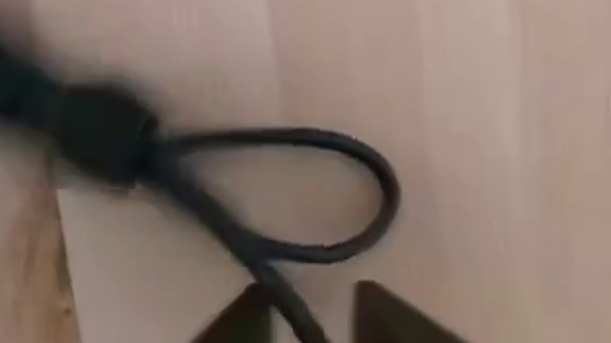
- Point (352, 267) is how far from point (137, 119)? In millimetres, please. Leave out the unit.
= 52
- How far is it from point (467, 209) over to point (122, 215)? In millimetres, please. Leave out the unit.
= 69
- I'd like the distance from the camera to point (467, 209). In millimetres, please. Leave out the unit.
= 129
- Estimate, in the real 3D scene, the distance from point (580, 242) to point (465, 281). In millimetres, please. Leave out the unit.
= 24
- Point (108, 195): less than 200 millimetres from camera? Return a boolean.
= True
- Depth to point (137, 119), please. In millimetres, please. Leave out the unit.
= 109
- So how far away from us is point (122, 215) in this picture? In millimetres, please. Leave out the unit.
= 123
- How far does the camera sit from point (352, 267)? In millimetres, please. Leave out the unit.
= 128
